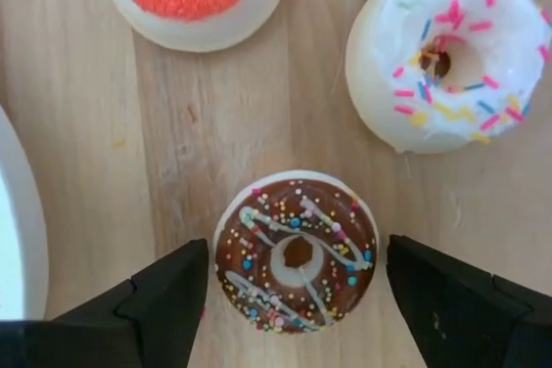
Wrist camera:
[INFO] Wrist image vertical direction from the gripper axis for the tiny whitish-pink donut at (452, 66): up
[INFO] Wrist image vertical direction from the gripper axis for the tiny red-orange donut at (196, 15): up
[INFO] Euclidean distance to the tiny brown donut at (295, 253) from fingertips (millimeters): 16
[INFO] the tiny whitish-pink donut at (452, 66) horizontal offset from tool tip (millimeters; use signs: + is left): -40
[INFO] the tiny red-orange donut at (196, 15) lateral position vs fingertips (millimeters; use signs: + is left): +26
